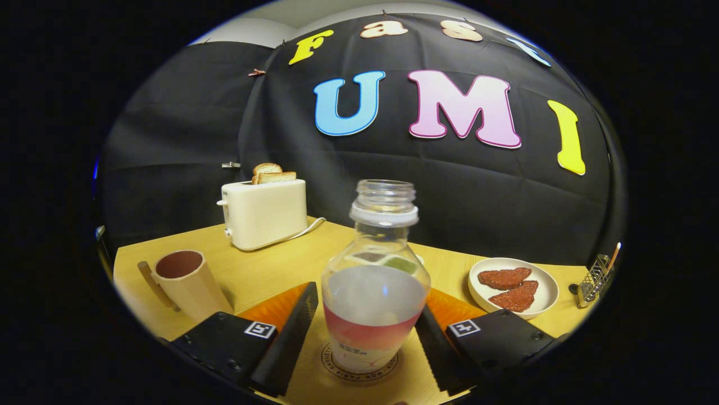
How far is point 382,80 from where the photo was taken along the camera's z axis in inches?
19.28

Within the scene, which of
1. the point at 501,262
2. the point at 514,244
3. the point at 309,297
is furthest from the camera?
the point at 514,244

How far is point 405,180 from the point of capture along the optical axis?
0.534m

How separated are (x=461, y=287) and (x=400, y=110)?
0.564 meters

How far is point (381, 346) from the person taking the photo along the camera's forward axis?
0.293 feet

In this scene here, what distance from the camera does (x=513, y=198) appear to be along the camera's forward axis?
0.392 metres

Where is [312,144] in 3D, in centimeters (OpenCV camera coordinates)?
(-20.4, -29.7, 66.5)

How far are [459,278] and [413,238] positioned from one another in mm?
272

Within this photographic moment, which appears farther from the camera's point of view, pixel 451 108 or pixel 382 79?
pixel 382 79

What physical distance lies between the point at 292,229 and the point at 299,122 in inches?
21.51

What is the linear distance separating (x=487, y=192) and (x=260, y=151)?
1025 millimetres

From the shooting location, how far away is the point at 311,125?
2.138ft

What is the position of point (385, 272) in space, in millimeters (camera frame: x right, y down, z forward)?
(11, 36, 88)

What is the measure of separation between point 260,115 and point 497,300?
1264 mm

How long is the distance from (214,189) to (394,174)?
3.246ft

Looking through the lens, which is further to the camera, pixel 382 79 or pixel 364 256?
pixel 382 79

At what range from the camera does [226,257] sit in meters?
0.318

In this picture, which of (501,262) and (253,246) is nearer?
(501,262)

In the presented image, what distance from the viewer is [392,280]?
86 mm

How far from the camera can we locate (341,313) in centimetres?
8.7

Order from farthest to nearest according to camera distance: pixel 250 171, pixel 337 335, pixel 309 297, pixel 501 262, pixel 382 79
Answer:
1. pixel 250 171
2. pixel 382 79
3. pixel 501 262
4. pixel 309 297
5. pixel 337 335

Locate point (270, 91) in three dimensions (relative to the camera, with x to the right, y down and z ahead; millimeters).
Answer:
(-540, -787, 745)

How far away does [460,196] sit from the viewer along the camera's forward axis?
46.8 cm
